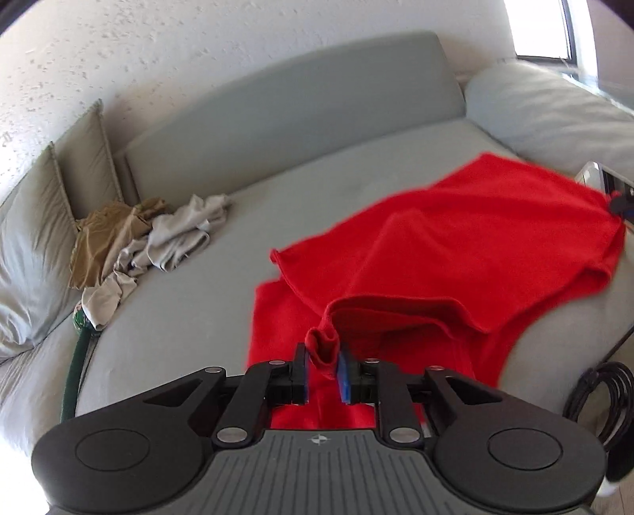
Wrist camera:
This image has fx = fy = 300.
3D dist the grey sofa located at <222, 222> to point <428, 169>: 36 cm
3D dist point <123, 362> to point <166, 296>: 12 cm
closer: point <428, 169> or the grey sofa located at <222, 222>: point <428, 169>
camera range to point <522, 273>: 20 cm
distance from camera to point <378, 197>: 41 cm
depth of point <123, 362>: 31 cm
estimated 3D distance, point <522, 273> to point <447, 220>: 10 cm
